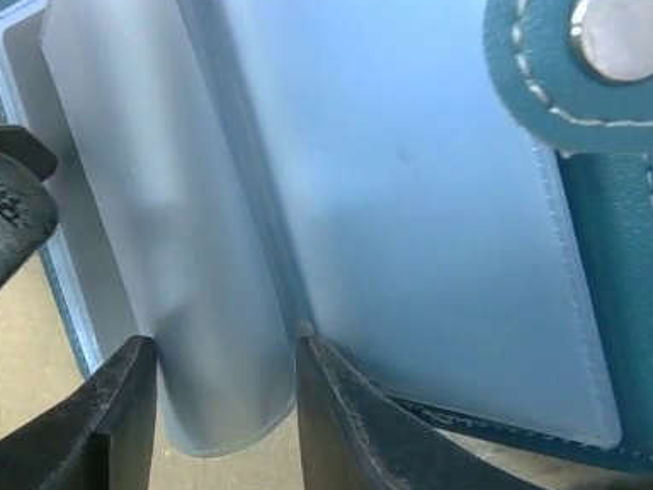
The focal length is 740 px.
depth at point (502,353): 11.4 centimeters
point (419,138) camera range: 11.1 centimeters
point (65,458) z-depth: 8.1 centimeters
point (363,55) camera depth: 11.3 centimeters
